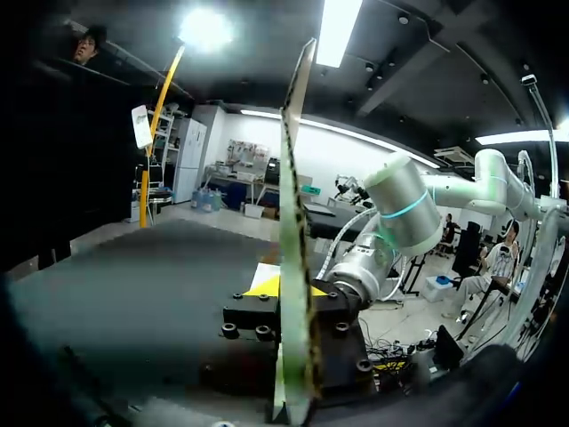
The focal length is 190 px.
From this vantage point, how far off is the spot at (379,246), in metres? The depth is 0.314 metres.
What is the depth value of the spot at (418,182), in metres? Estimated at 0.245 metres.
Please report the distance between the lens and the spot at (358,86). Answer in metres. The spot at (358,86) sits about 3.217 metres away.
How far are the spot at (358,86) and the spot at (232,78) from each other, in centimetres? Roughly 293.7 centimetres in a straight line.
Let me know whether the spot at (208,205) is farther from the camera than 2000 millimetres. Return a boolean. true
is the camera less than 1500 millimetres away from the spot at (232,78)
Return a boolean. false
